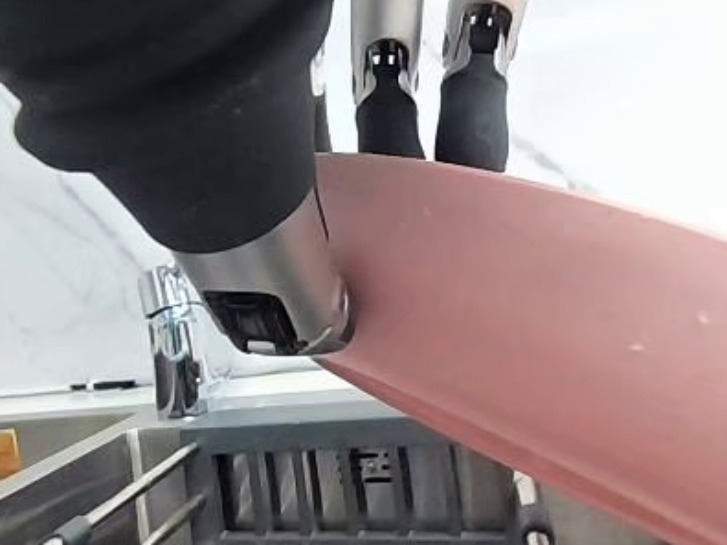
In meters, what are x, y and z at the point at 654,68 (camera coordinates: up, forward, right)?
(0.159, 0.457, 0.222)

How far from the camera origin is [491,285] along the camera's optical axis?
98 mm

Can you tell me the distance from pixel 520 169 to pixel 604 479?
40.5 centimetres

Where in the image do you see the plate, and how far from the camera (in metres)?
(612, 362), 0.094 metres

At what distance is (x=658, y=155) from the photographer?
0.468 meters

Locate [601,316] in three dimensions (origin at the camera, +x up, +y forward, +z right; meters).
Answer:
(-0.007, 0.093, 0.037)

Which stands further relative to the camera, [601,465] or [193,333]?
[193,333]

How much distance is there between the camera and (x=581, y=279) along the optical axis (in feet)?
0.306

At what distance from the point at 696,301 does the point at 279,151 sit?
6.3 centimetres

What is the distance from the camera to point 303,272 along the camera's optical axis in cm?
8.8

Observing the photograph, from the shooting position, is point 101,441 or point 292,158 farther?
point 101,441

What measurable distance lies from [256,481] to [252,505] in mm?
18

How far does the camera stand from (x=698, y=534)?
92 millimetres

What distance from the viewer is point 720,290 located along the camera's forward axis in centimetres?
8.4

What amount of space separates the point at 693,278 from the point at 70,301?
21.89 inches

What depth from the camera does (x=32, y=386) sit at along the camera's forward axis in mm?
534

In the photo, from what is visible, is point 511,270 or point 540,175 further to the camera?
point 540,175

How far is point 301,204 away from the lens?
0.258 feet
